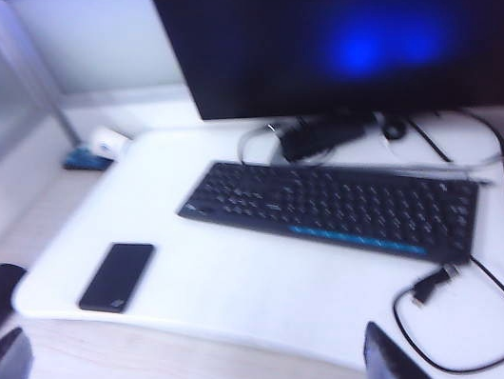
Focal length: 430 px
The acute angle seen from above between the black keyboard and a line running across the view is 25 deg.
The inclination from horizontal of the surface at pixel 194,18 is 89 deg.
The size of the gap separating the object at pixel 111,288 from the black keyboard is 6.9 centimetres.
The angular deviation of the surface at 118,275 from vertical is 89 deg.
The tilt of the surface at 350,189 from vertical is 89 deg.
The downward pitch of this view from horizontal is 40 deg.
